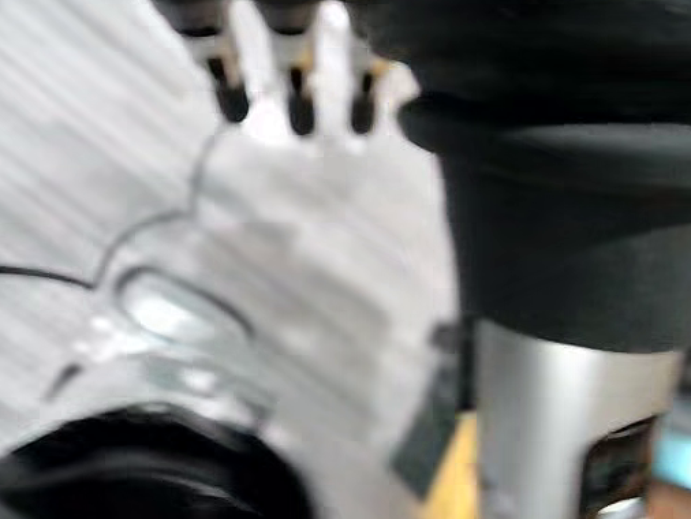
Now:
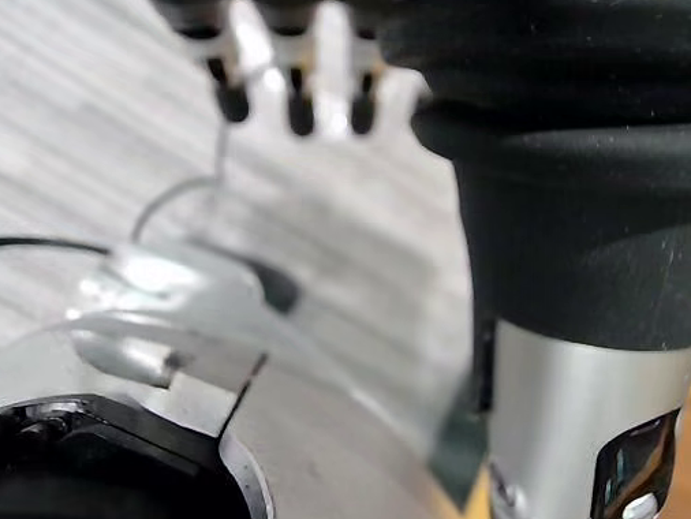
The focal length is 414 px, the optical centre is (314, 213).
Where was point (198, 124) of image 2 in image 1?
[173, 155]
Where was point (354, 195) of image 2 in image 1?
[319, 241]
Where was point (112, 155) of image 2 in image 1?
[80, 175]
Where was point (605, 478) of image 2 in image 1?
on the gripper
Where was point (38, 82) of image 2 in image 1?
[15, 95]
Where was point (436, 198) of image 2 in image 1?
[397, 252]
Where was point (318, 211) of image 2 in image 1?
[282, 252]
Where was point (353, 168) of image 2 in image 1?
[320, 214]
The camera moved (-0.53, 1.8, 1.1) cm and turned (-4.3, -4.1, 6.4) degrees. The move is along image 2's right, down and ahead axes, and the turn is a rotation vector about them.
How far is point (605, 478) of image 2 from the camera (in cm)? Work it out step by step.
In image 1: it moves with the camera, so can't triangulate
Estimated depth ≈ 7.3 cm
